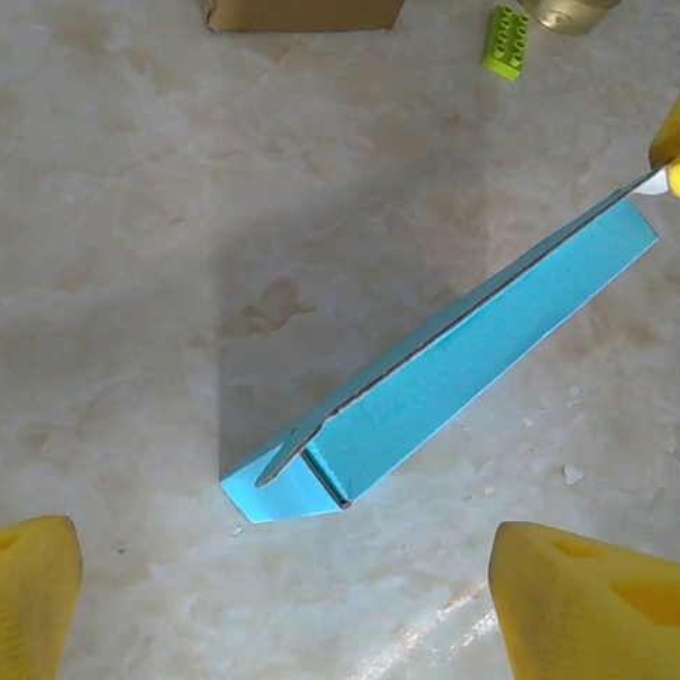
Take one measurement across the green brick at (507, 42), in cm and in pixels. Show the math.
Real span ≈ 3.3 cm
Edge pixels: (486, 39), (525, 46)
Apparent span = √((525 - 486)² + (46 - 39)²) = 40 px
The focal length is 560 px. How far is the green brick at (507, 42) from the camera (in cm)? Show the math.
Distance from the camera = focal length × real span / apparent span = 560 × 3.3 / 40 = 46.2 cm
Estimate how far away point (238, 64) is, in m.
0.378
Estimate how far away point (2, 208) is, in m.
0.302
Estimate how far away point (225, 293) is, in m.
0.324
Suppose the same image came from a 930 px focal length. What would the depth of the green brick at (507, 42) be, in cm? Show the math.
Distance from the camera = focal length × real span / apparent span = 930 × 3.3 / 40 = 76.7 cm
